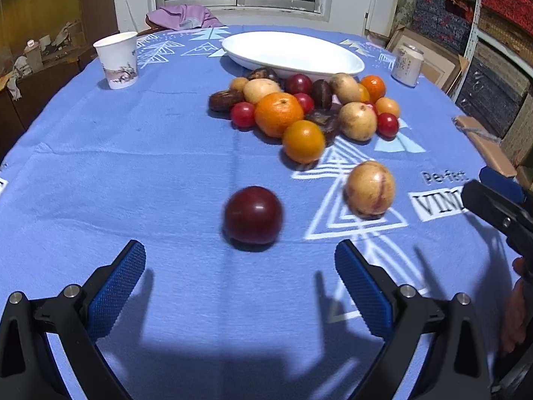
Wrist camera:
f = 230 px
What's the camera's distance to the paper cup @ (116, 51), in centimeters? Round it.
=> 27 cm
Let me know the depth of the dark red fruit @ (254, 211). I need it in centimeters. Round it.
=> 13 cm
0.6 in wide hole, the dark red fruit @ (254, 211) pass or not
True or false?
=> False
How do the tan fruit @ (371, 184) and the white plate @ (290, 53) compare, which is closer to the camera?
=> The tan fruit
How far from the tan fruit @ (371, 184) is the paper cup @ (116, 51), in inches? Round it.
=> 14 in
